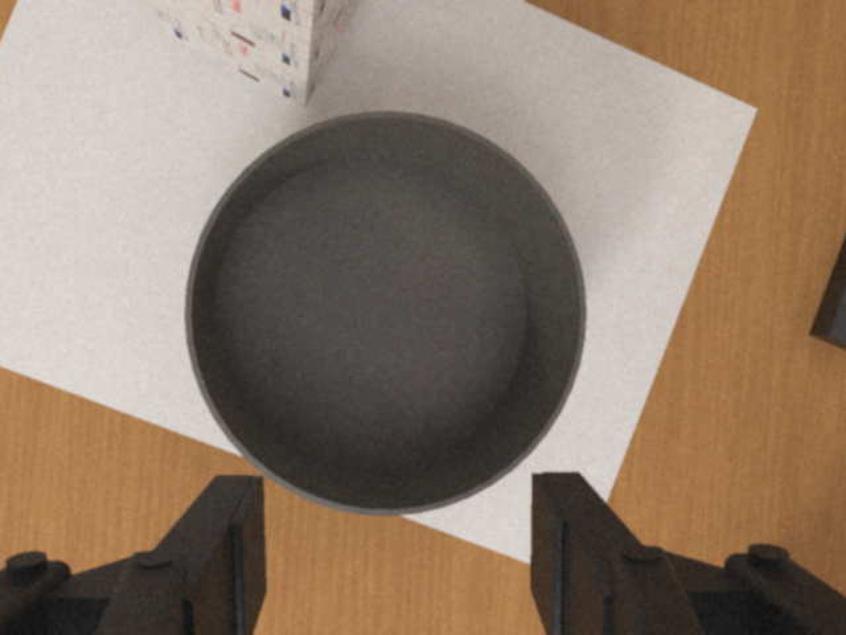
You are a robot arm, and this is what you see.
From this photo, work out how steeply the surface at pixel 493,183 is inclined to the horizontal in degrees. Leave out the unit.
88
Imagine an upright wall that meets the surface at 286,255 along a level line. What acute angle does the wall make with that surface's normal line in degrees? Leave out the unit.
0
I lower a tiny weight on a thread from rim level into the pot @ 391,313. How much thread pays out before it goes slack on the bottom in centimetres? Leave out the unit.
8
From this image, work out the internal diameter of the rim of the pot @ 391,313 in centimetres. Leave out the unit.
17
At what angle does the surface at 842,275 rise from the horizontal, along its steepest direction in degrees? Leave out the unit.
89
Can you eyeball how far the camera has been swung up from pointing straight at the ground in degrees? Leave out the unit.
9
